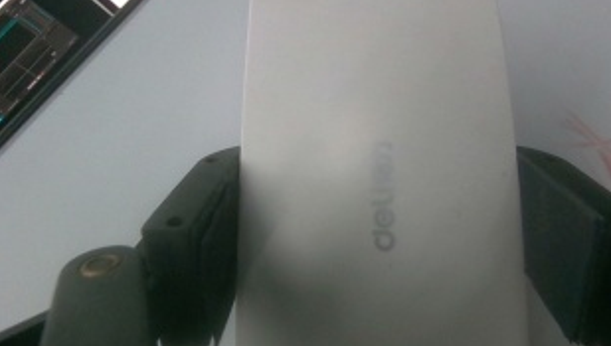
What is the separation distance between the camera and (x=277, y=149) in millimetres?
90

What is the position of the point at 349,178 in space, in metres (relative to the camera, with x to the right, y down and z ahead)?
(0.009, 0.001, 0.088)

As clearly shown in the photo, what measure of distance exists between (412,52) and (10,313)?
12.4cm

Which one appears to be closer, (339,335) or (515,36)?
(339,335)

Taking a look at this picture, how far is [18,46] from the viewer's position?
1.470 m

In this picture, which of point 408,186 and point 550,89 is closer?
point 408,186

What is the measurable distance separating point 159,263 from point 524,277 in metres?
0.069

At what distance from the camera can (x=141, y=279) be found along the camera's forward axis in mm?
65

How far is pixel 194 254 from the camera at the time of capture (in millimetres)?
69

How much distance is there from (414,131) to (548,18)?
2.99 inches

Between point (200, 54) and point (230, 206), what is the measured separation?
65 millimetres

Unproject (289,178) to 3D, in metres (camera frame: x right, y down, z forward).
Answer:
(-0.003, 0.001, 0.089)

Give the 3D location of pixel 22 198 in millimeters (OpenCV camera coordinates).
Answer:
(-79, 7, 126)

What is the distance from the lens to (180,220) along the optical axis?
7.1cm

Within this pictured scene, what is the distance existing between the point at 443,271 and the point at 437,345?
1.4 cm

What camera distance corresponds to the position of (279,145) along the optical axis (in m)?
0.090

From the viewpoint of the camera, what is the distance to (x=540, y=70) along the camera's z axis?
0.125 m

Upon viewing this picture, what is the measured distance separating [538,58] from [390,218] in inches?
3.19

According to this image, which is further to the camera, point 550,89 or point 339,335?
point 550,89

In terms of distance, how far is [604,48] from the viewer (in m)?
0.123

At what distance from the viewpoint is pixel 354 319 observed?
84mm
